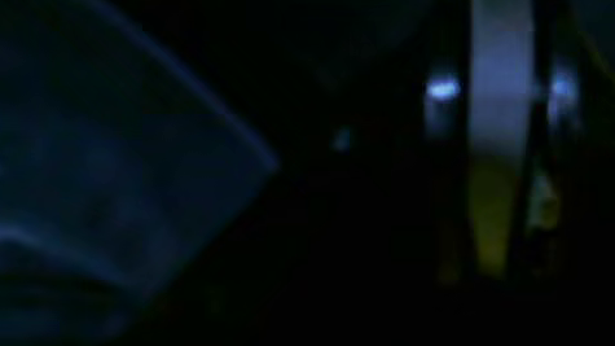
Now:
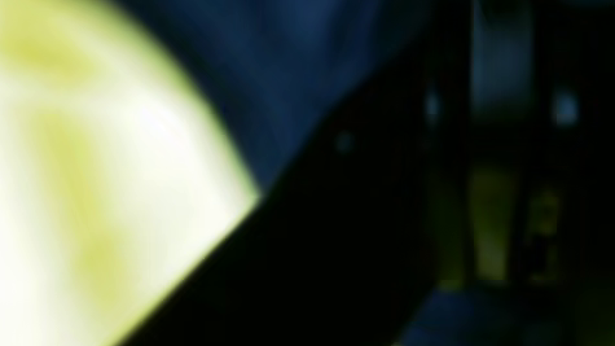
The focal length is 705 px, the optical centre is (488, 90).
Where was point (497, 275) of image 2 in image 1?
on the gripper
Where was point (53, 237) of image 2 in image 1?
out of view
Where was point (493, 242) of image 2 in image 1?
on the gripper
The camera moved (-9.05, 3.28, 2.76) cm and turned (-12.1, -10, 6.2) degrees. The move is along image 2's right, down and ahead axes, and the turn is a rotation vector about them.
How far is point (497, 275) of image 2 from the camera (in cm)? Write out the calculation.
Same point in image 1: it moves with the camera, so can't triangulate
Estimated depth ~ 10.6 cm
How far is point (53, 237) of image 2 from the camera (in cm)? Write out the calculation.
Same point in image 1: out of view, so can't triangulate
Estimated depth ~ 13.4 cm
